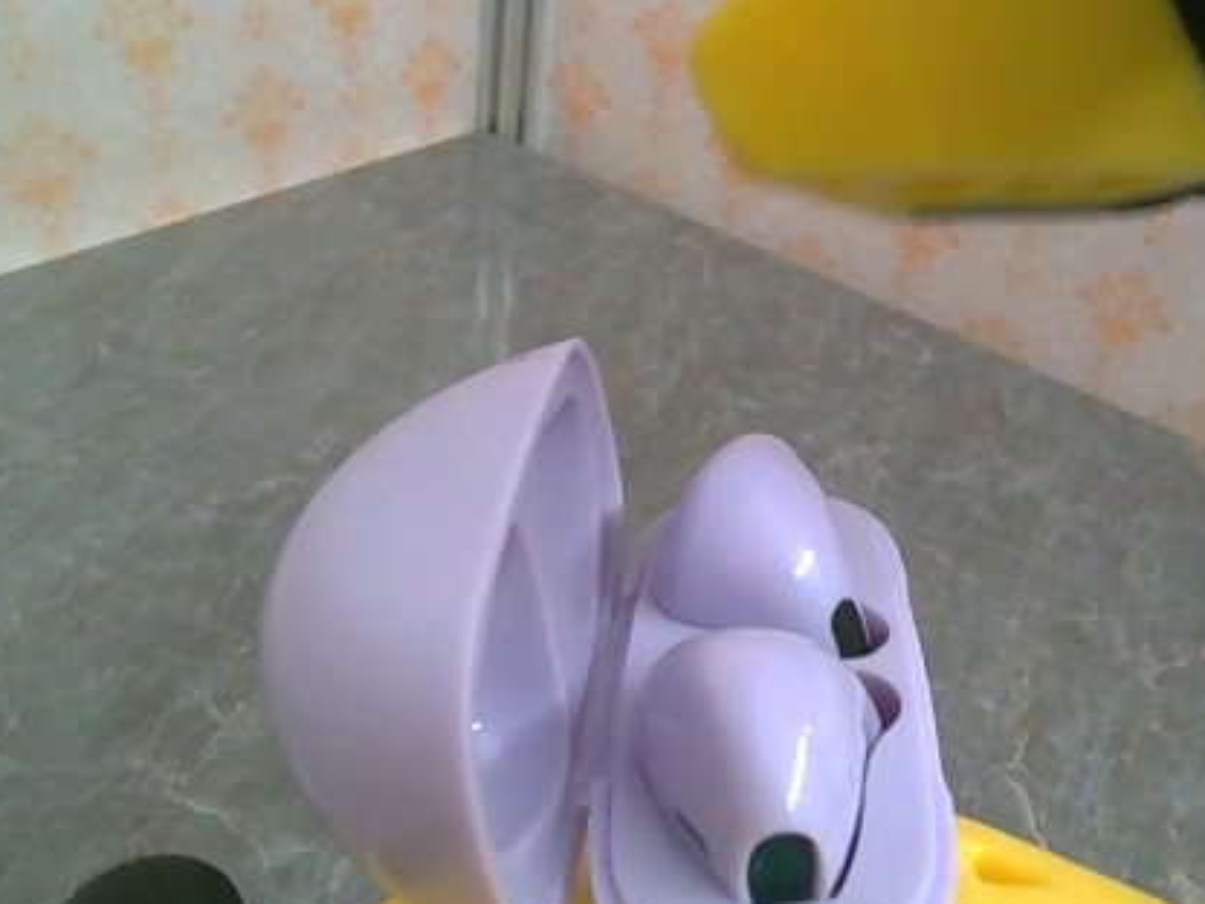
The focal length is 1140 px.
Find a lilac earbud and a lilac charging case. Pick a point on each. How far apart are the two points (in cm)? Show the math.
Lilac earbud: pixel (757, 725), depth ≈ 5.6 cm
Lilac charging case: pixel (462, 638), depth ≈ 5.2 cm
Offset in the image plane ≈ 1.4 cm
Depth offset = 5.6 − 5.2 = 0.4 cm
Straight-line distance = √(offset in the image plane² + depth offset²) = √(1.4² + 0.4²) = 1.5 cm
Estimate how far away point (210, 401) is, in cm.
51.6
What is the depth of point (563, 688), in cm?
7.2
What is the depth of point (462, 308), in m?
0.622
